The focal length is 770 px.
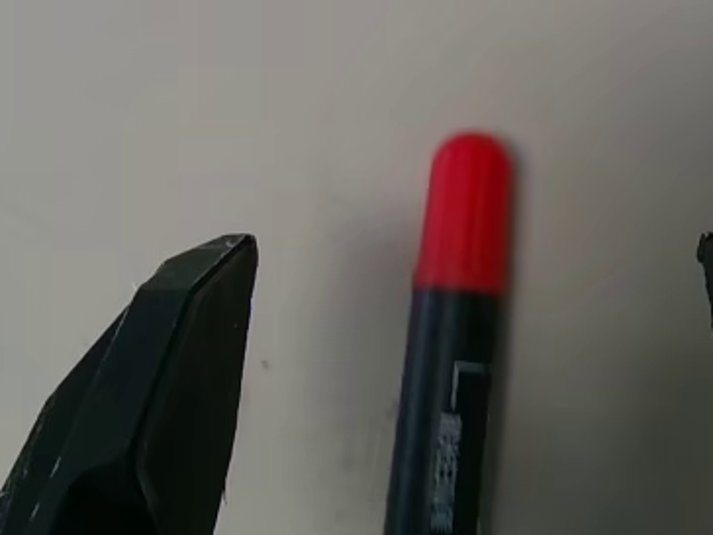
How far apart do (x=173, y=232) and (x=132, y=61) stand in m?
0.04

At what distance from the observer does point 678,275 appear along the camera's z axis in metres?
0.16

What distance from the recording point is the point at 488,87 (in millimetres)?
168

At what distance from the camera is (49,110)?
0.19 m

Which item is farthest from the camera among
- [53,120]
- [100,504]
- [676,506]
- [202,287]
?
[53,120]

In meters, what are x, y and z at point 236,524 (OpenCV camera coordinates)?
(-0.025, 0.053, 0.165)

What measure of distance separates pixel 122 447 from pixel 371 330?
9.3 cm

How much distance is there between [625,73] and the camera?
0.16 m

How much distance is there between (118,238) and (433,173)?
0.07 meters

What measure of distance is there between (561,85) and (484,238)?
0.130 ft

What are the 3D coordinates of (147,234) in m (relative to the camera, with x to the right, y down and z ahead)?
(-0.047, -0.008, 0.178)

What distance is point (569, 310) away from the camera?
15.9 centimetres

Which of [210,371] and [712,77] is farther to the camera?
[712,77]

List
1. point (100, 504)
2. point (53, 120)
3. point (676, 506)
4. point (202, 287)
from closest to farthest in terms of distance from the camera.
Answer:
point (100, 504)
point (202, 287)
point (676, 506)
point (53, 120)

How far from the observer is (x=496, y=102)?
167 millimetres

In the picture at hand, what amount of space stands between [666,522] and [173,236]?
0.393 ft

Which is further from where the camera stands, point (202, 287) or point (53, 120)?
point (53, 120)

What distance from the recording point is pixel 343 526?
16.1 centimetres

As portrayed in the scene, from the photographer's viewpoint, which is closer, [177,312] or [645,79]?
[177,312]

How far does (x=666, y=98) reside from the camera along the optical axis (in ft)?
0.53

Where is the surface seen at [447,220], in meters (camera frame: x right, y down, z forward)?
(0.019, -0.010, 0.158)

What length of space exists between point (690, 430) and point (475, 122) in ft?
0.26

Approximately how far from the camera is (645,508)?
5.93 inches
